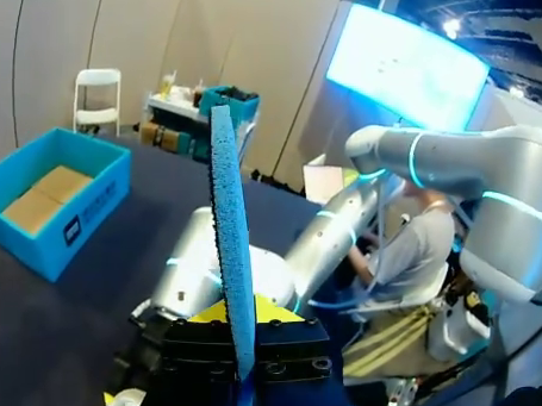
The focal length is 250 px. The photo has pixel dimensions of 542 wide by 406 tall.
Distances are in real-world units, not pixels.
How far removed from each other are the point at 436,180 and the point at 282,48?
6.428 ft

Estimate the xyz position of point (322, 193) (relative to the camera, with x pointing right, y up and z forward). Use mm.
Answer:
(260, 47, 1262)

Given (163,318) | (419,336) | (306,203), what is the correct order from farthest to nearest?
(419,336)
(306,203)
(163,318)

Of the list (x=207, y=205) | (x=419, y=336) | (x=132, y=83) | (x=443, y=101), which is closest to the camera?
(x=207, y=205)

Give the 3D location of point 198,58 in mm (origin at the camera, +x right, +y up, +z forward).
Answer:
(-665, 1377, 2047)

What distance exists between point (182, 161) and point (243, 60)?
1.538 metres

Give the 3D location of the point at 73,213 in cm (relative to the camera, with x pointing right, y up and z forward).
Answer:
(-39.3, -2.4, 39.1)

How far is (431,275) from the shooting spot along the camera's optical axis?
83.5 cm

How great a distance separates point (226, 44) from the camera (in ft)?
6.300

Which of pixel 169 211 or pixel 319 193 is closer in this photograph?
pixel 169 211

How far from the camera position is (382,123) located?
1830mm

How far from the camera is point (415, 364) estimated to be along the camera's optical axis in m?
1.328

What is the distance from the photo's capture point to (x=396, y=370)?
1.261 meters

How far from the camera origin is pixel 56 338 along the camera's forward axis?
0.278 m

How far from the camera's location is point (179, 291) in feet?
1.064

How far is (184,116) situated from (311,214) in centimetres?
128.8

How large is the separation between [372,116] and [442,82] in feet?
2.368

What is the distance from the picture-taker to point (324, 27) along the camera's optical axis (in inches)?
64.80

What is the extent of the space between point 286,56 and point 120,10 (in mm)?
1584

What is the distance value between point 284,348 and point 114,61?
262.8cm

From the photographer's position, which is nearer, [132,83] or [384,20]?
[384,20]

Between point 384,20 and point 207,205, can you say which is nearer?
point 207,205

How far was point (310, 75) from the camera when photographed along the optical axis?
187.8 cm
